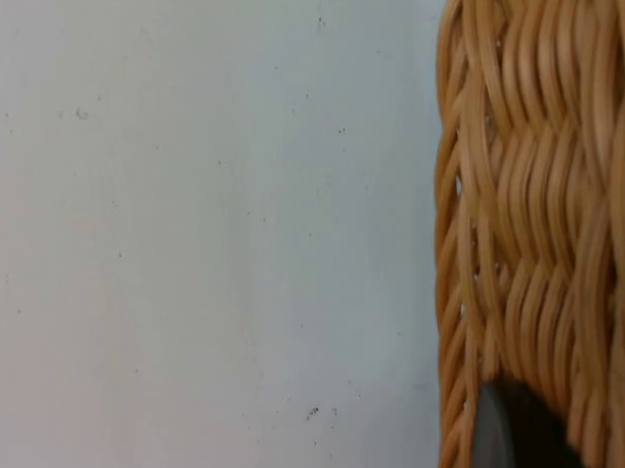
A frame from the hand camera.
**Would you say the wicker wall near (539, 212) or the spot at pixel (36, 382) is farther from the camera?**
spot at pixel (36, 382)

